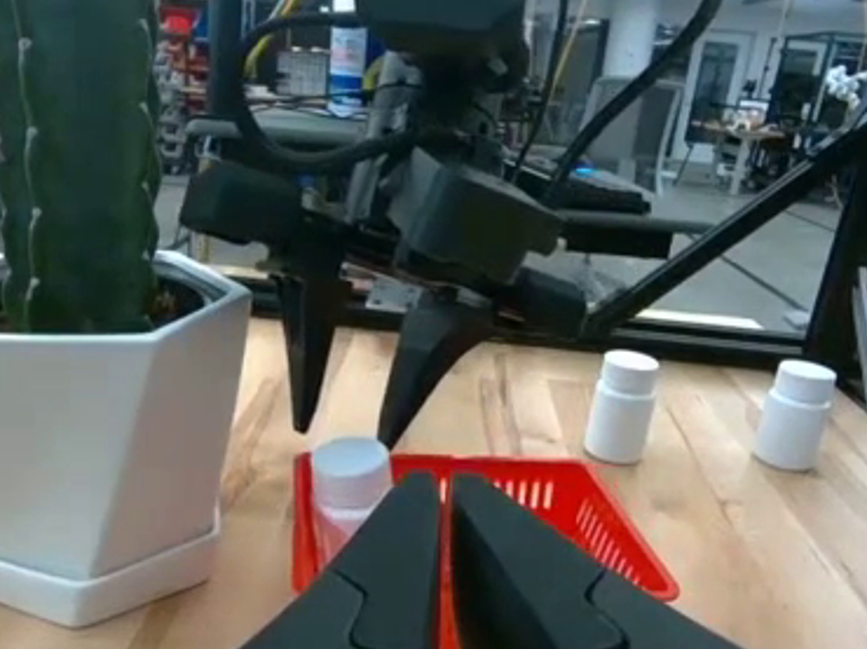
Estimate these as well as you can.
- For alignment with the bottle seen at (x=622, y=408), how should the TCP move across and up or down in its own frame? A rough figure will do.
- 159 millimeters to the right, 149 millimeters down
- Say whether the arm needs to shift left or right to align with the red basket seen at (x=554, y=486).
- right
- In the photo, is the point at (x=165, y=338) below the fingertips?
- no
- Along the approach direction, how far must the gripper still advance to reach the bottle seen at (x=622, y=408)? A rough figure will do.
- roughly 392 millimeters
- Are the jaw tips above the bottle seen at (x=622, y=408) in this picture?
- no
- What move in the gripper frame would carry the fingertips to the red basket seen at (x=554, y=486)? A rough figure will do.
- 88 millimeters to the right, 149 millimeters down, 281 millimeters forward
